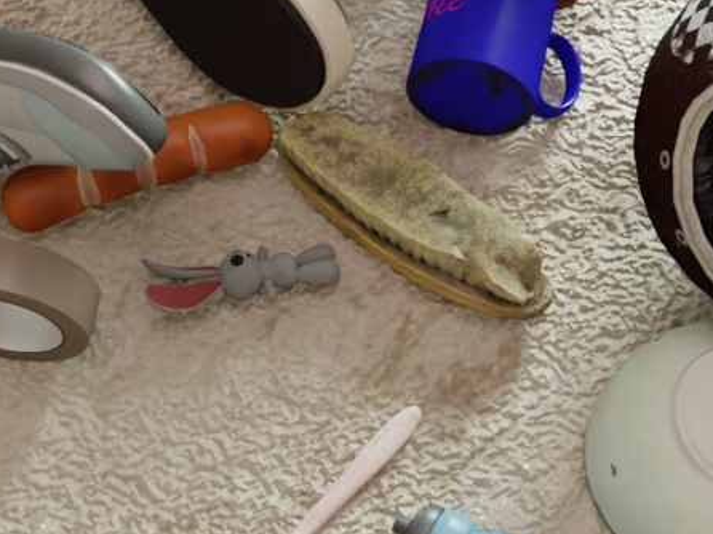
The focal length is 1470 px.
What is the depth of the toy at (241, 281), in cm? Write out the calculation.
Edges: (145, 289), (339, 268)
Actual span across the line of sight ≈ 11.3 cm
Span in pixels = sqrt((339 - 145)^2 + (289 - 268)^2) = 195 px
Distance from the camera = focal length * actual span / span in pixels = 1470 * 11.3 / 195 = 85.2 cm
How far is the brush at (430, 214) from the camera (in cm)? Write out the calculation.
Edges: (281, 124), (542, 311)
Actual span across the line of sight ≈ 18.9 cm
Span in pixels = sqrt((542 - 281)^2 + (311 - 124)^2) = 321 px
Distance from the camera = focal length * actual span / span in pixels = 1470 * 18.9 / 321 = 86.6 cm
